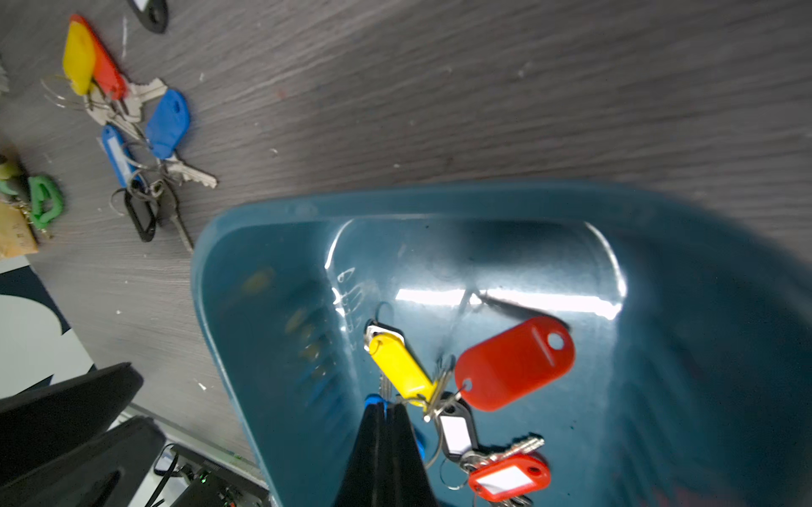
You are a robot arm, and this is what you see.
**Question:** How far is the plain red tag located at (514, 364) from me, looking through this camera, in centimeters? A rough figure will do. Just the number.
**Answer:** 12

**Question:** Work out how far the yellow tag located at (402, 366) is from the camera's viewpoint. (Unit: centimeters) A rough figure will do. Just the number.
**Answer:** 16

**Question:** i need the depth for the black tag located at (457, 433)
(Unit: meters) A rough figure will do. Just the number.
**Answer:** 0.17

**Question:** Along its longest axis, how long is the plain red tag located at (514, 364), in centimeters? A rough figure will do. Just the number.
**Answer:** 5

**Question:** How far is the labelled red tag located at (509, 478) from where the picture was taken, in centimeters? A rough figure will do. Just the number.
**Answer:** 16

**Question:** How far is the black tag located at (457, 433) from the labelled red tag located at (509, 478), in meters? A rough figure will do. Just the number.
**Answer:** 0.04

